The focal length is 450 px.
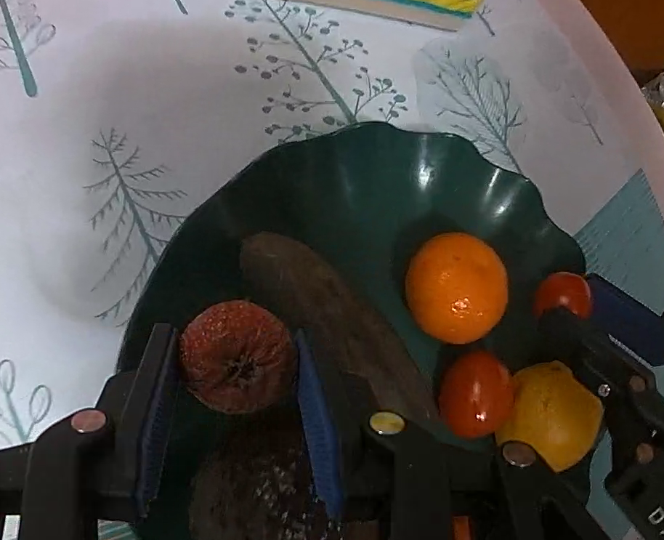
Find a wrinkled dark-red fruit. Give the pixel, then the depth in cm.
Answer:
[237, 366], 10.7 cm

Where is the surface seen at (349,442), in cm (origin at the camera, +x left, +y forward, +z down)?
(-0.4, 8.2, 3.3)

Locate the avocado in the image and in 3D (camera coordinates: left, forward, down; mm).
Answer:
[277, 526], at (11, 109, 72)

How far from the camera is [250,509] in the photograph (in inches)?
4.30

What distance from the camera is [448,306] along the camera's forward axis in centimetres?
16.9

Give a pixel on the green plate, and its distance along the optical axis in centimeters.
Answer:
(466, 177), 20.5 centimeters

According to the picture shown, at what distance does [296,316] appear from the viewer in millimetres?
150

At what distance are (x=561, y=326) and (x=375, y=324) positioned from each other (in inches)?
2.79

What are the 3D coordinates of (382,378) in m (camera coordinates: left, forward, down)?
(-0.018, 0.149, 0.037)

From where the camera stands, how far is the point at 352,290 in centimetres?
15.9

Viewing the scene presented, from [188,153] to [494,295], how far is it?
5.58 inches

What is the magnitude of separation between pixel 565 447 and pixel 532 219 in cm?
11.2

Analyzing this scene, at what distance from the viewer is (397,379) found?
0.151 meters

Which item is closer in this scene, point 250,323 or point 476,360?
point 250,323

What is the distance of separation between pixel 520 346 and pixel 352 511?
0.165m

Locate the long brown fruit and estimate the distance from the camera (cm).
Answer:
(335, 323), 15.0 cm

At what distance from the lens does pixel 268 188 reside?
0.545 feet

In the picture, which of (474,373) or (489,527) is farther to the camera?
(474,373)

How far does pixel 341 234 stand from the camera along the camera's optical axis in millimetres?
187

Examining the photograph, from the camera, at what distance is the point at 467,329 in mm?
174

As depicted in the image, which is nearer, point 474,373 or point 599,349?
point 599,349
